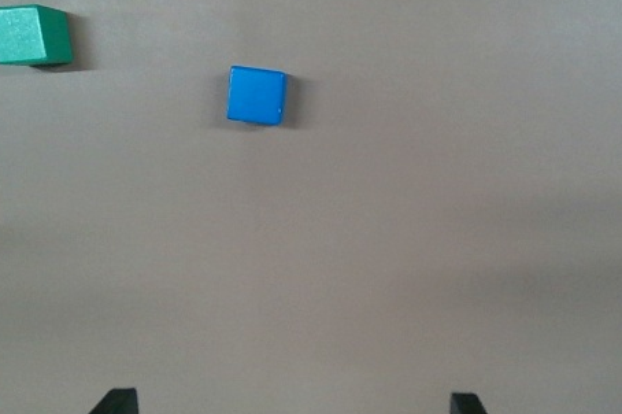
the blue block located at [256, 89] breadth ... 51 mm
